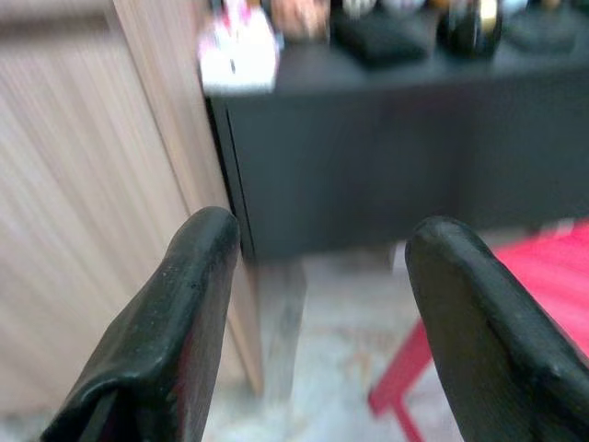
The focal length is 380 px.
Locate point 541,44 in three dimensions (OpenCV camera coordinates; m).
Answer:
(0.372, -0.263, 0.565)

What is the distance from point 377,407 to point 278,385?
0.674 feet

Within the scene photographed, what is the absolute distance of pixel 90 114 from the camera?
319 mm

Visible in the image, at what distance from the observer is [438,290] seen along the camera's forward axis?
0.288 feet

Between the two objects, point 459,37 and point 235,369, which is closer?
point 459,37

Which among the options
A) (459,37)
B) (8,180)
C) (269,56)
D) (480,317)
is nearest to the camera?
(480,317)

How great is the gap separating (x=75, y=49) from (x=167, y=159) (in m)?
0.11

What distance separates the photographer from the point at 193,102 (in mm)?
412

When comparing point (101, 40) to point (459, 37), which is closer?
point (101, 40)

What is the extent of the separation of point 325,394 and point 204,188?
1.789ft

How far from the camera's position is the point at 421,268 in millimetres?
98

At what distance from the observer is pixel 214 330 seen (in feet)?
0.26

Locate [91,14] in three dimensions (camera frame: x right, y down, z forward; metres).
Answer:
(-0.148, -0.146, 0.268)

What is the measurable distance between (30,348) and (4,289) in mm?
146

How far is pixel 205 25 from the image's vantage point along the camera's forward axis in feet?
1.66

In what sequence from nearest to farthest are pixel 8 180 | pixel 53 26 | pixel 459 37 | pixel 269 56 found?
pixel 53 26 < pixel 8 180 < pixel 269 56 < pixel 459 37

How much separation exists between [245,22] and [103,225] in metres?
0.32

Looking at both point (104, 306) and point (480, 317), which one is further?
point (104, 306)

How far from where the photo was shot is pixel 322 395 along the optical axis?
0.76 m

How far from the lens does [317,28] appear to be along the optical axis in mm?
636

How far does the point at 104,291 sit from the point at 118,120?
0.854 feet

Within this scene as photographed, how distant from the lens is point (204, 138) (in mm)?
450

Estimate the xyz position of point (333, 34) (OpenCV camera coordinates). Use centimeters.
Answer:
(6.3, -31.6, 64.2)
